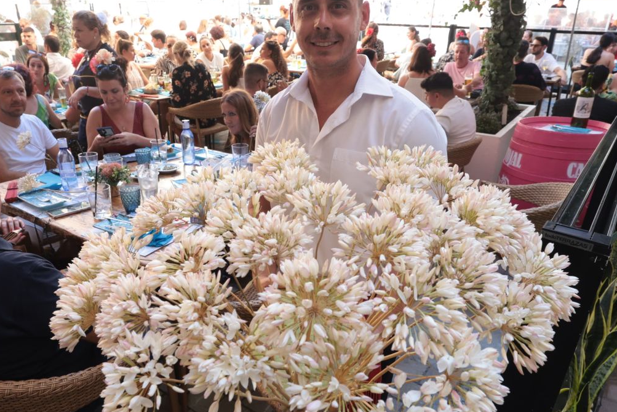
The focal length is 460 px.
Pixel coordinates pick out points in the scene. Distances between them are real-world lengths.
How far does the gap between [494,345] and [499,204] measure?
2.81 meters

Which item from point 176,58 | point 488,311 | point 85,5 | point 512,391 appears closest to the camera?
point 488,311

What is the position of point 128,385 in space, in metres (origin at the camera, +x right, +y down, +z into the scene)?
(-0.26, 0.26, 0.64)

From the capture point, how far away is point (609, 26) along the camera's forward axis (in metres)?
15.7

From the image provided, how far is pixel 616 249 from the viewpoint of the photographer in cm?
201

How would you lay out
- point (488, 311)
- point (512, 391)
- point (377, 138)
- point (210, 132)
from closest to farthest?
1. point (488, 311)
2. point (512, 391)
3. point (377, 138)
4. point (210, 132)

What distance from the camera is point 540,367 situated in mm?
1304

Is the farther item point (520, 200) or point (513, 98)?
point (513, 98)

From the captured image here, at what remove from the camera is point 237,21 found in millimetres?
17543

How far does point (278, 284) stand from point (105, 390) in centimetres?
27

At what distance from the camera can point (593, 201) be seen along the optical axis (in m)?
1.39

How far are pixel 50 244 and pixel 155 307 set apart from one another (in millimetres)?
3406

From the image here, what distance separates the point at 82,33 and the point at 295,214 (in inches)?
250

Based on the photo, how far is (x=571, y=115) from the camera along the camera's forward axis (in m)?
5.94

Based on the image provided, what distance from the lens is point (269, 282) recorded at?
86 centimetres

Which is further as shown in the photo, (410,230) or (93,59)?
(93,59)

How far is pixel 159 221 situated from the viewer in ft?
2.93

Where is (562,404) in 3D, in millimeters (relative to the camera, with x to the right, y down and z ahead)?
(900, 715, 1657)

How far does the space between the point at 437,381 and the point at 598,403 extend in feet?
8.99

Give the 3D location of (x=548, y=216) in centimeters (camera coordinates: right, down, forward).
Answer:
(136, 7, 271)

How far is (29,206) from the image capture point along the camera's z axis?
9.80ft

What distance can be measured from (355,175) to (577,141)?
9.66 feet

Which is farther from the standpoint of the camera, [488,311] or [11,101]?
[11,101]
